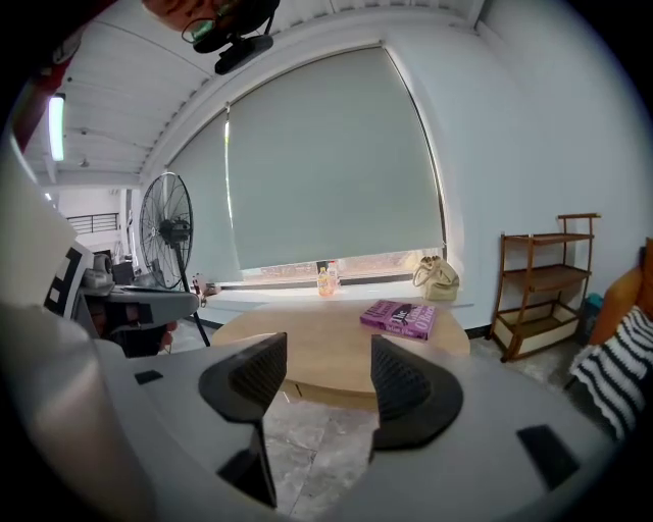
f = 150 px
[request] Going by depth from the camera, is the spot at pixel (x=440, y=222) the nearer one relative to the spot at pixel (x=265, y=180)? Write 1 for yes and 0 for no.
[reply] 1
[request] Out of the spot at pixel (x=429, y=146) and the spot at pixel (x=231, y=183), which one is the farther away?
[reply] spot at pixel (x=231, y=183)
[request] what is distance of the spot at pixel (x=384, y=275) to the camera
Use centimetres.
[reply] 114.6
